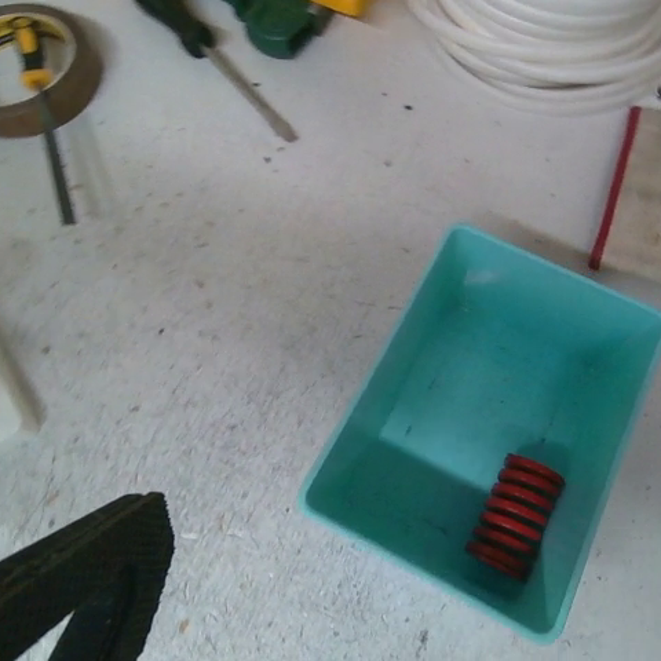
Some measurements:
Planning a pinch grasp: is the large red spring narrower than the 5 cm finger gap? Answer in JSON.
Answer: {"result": true}
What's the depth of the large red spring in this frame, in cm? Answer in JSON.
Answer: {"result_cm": 23.8}
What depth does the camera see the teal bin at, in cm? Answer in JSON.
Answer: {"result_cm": 29.8}
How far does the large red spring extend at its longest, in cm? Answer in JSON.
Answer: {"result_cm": 5.0}
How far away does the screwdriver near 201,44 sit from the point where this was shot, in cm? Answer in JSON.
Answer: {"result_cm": 36.2}
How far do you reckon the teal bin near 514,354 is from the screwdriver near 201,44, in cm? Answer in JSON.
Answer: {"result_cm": 29.6}
